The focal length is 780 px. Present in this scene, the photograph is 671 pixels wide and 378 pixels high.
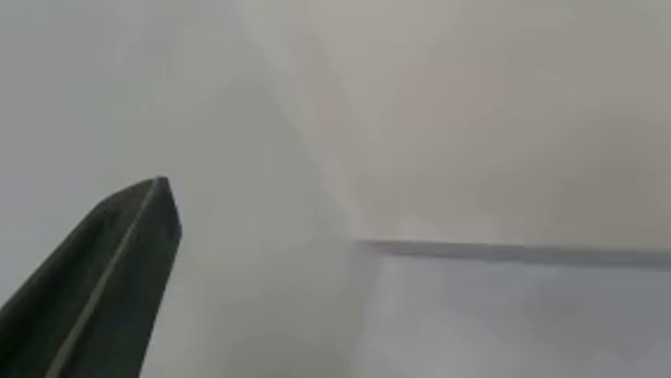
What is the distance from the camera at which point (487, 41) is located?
570 mm

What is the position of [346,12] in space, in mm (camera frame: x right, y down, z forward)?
(10, -130, 584)

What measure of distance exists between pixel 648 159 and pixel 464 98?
0.543ft

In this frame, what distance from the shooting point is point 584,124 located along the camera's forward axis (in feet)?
2.01

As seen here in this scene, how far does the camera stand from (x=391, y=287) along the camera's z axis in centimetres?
91.0

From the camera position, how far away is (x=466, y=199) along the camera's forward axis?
72.0 centimetres

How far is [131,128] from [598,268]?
1.893 feet

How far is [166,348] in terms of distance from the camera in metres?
0.54

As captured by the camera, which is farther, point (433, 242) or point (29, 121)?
point (433, 242)

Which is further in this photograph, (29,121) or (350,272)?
(350,272)

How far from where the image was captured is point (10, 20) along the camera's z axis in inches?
16.11

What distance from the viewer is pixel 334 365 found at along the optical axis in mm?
783

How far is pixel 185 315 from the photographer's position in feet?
1.83

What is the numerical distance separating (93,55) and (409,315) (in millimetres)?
533

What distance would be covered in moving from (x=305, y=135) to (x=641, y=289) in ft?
1.37

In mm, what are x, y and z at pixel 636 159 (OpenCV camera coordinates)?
(254, -24, 629)

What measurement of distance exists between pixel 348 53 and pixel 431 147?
119 millimetres

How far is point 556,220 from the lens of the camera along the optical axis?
0.71 m

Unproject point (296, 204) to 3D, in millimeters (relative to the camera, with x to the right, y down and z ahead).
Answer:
(-32, 15, 692)

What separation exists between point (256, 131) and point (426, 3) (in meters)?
0.17
